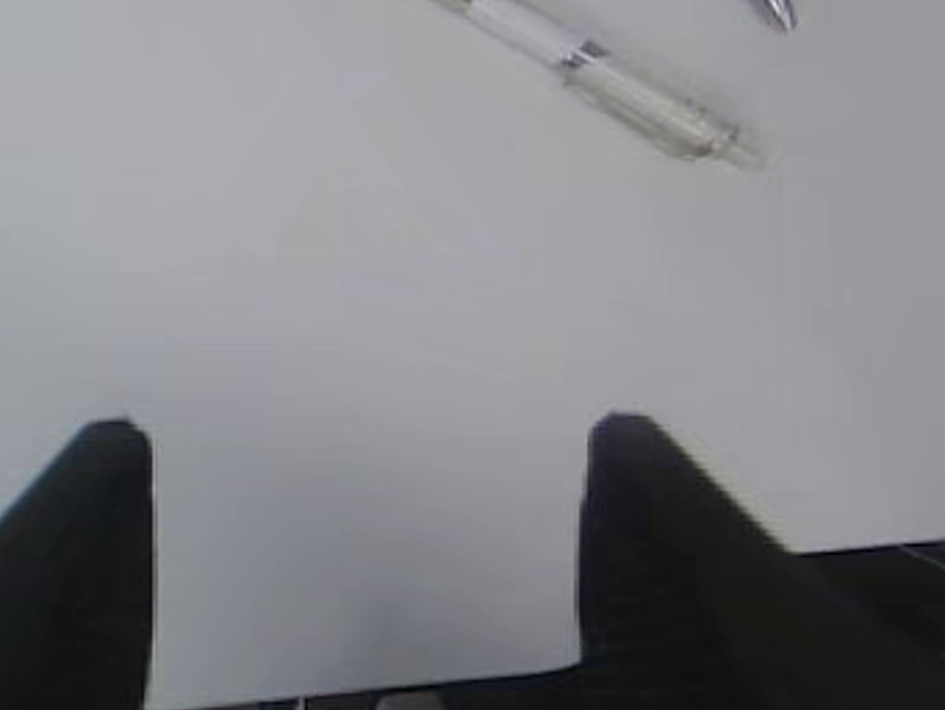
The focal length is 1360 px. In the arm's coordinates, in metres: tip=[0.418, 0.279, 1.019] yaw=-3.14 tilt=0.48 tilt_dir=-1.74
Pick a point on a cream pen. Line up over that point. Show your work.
Cream pen: at (530, 26)
Going straight down, the gripper lands at: (269, 368)
Error right in the image ~ 0.069 m
Error up in the image ~ 0.094 m
Image right, in the arm's axes = (cos(yaw), sin(yaw)) = (cos(-3.14), sin(-3.14)) = (-1.000, -0.002)
Image up, in the arm's axes = (-sin(yaw), cos(yaw)) = (0.002, -1.000)
Move = error right * image right + error up * image up = 0.069 * (-1.000, -0.002) + 0.094 * (0.002, -1.000) = (-0.069, -0.094) m
Target = tip + move = (0.418, 0.279) + (-0.069, -0.094) = (0.349, 0.185) m
Distance to move = sqrt((-0.069)**2 + (-0.094)**2) = 0.117 m
Lined up to begin with (within 0.02 m)? 0.117 >= 0.02, so no
